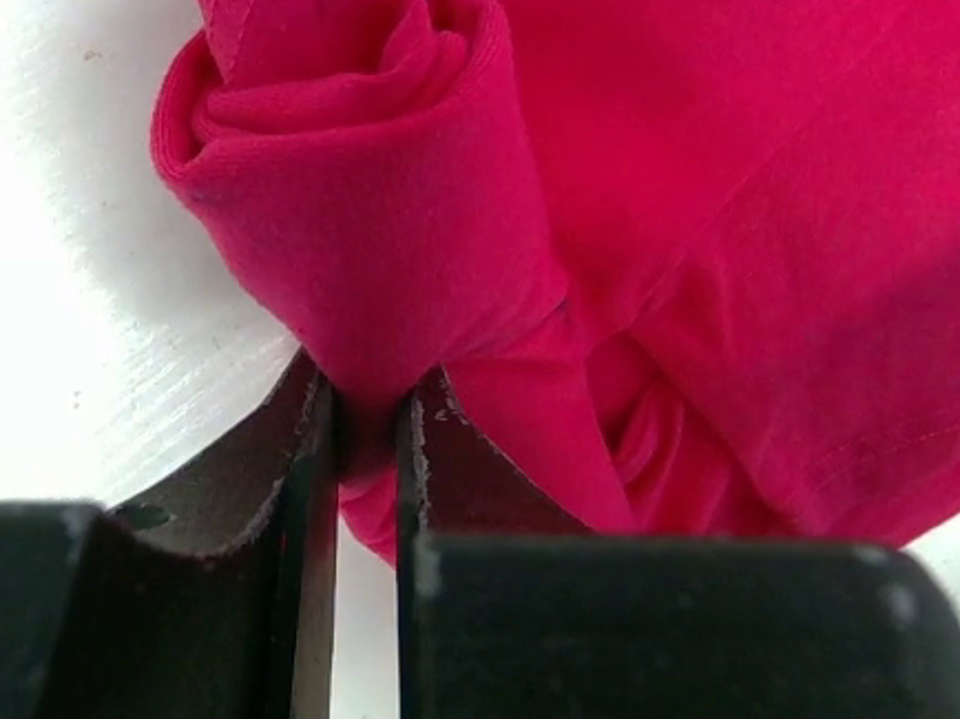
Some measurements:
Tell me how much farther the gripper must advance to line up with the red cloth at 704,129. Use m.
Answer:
Depth-wise, along the approach, the red cloth at 704,129 lies in front of the fingers by 0.043 meters.
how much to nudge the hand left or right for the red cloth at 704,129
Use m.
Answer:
I need to move sideways to line up with the red cloth at 704,129, and the move is 0.061 meters right.
